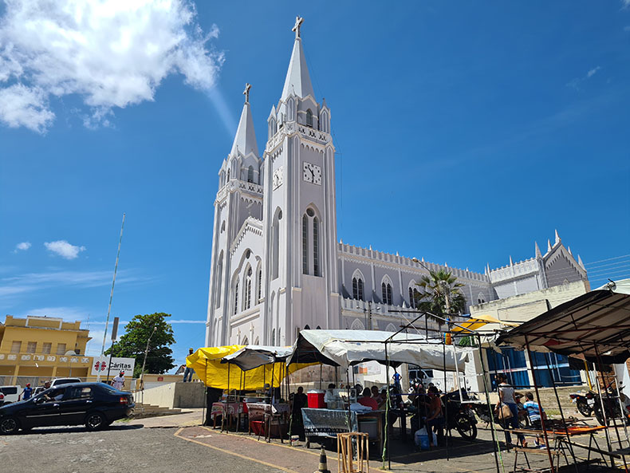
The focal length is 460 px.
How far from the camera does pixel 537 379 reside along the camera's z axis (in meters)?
19.4

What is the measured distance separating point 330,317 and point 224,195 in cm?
1809

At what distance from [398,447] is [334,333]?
9.72ft

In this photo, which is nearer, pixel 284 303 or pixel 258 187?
pixel 284 303

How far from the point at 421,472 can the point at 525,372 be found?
1364 centimetres

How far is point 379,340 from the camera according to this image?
10766mm

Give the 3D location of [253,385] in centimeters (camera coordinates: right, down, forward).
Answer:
(-208, 510, 1584)

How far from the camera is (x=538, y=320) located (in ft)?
20.6

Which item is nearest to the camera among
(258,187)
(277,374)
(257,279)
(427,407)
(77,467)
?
(77,467)

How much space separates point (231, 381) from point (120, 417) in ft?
12.3

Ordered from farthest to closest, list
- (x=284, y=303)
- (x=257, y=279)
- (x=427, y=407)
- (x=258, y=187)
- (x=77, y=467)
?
(x=258, y=187) > (x=257, y=279) > (x=284, y=303) > (x=427, y=407) > (x=77, y=467)

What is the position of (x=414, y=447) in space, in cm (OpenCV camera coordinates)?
(228, 485, 1064)

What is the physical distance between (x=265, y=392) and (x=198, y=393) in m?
10.8

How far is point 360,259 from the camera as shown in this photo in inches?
1641

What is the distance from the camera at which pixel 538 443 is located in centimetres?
833

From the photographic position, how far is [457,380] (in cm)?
1870

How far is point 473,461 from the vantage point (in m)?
8.68

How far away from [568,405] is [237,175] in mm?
33850

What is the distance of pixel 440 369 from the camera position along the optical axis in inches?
441

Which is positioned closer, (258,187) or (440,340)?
(440,340)

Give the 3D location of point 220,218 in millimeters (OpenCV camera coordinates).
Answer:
(-9048, -1680, 44375)

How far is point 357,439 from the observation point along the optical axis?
734cm
